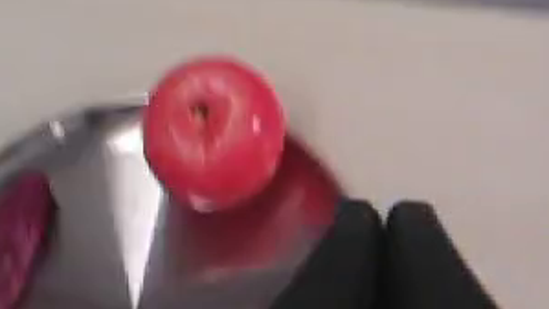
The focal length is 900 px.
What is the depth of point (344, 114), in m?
0.608
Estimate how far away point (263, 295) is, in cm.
52.7
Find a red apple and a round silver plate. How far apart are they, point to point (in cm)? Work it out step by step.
Red apple: at (213, 122), depth: about 50.4 cm
Round silver plate: at (145, 287), depth: about 53.0 cm
Gap across the image: about 10.8 cm
Depth gap = 53.0 - 50.4 = 2.6 cm
Straight-line distance = sqrt(gap across the image^2 + depth gap^2) = sqrt(10.8^2 + 2.6^2) = 11.1 cm
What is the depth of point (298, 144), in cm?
57.5
